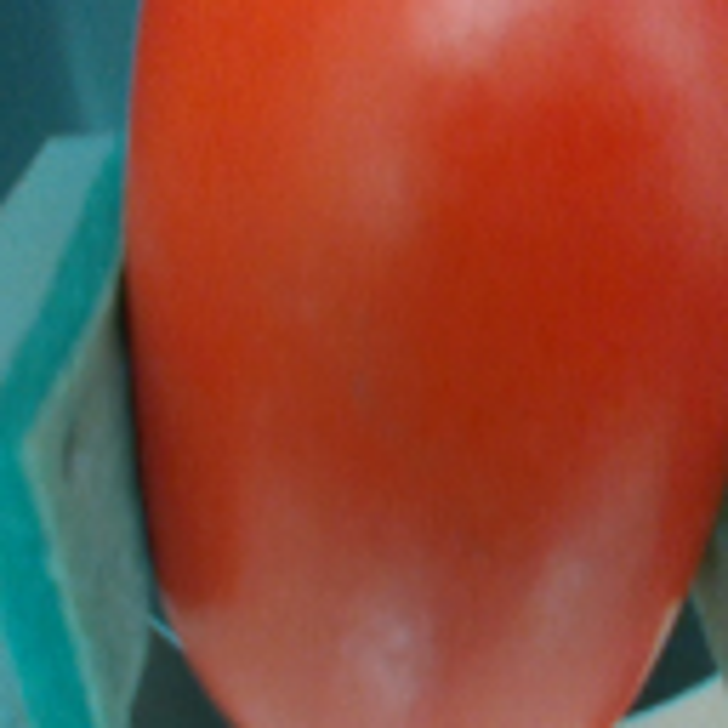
From the camera, how far is the red tomato at pixel (400, 372)?
(a) 53 mm
(b) 22 mm
(c) 34 mm
(a) 53 mm
What distance is the point at (389, 600) from the camera at?
(a) 21 mm
(b) 62 mm
(c) 107 mm
(d) 36 mm
(b) 62 mm
How far is the red tomato at pixel (400, 372) located from the point at (582, 509)?
(a) 37 mm
(b) 18 mm
(b) 18 mm
Please report the distance between the lens and the point at (611, 554).
(a) 61 mm
(b) 32 mm
(c) 118 mm
(a) 61 mm
Estimate the real-world distance between the point at (338, 543) and the point at (389, 600). In mm, please.
6 mm
How far does the point at (480, 378) sit from the point at (253, 258) in mm?
19 mm
What is the distance between the camera and the point at (253, 258)?
(a) 53 mm
(b) 25 mm
(c) 12 mm
(a) 53 mm
